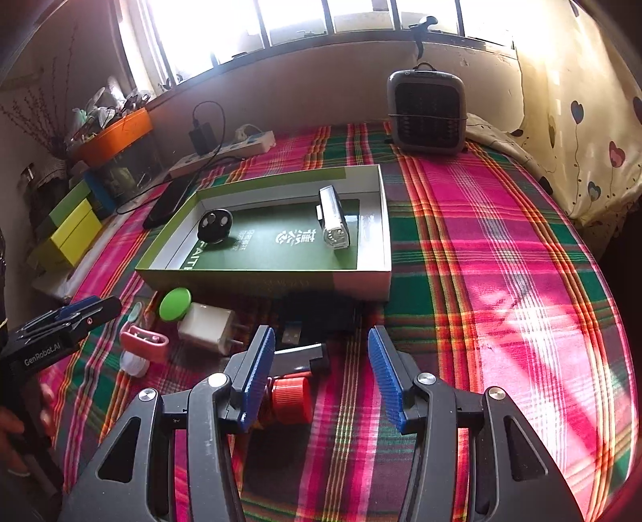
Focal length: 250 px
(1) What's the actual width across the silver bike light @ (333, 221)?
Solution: around 2.3 cm
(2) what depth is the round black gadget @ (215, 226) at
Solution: around 25.2 cm
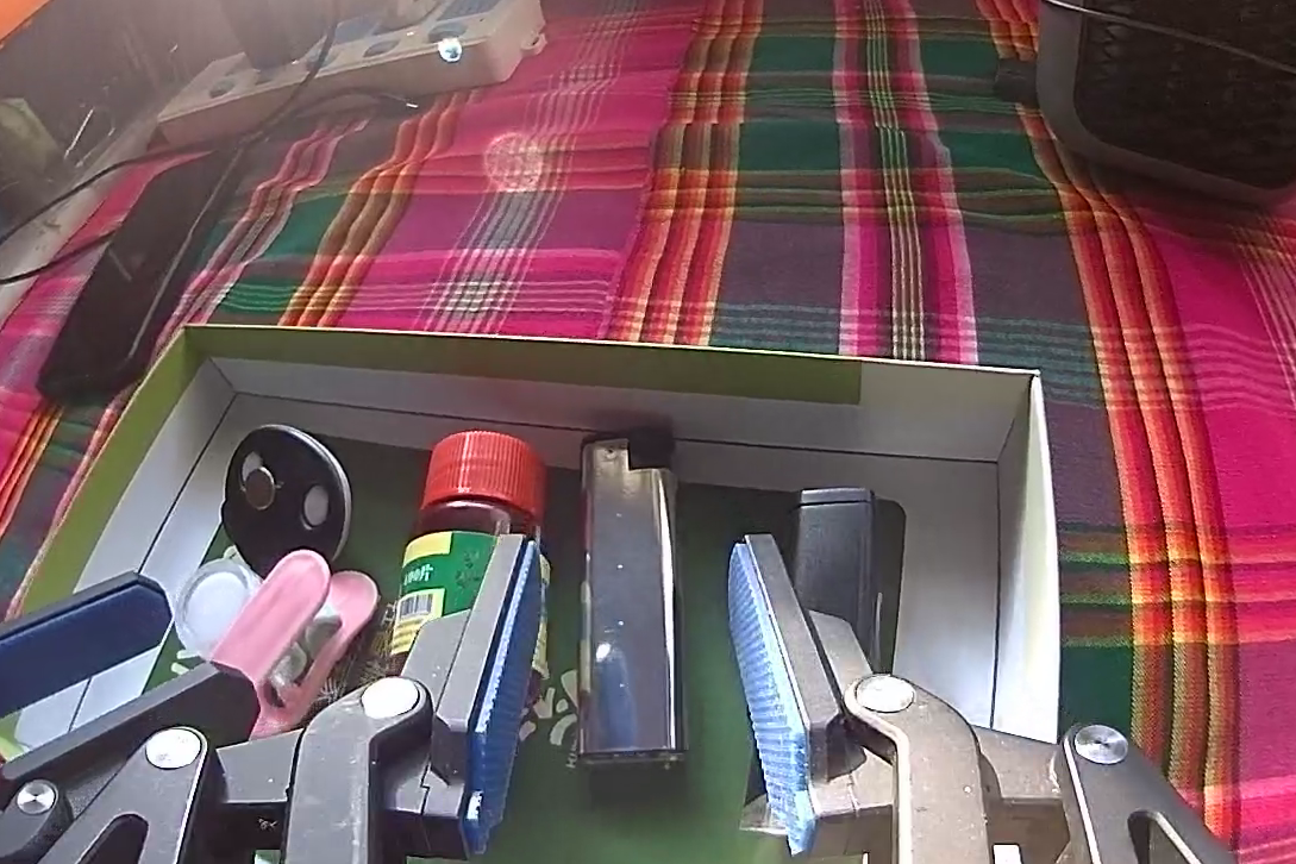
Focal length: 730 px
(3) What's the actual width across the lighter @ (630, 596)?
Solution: around 2.0 cm
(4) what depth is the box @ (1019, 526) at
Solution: around 13.3 cm
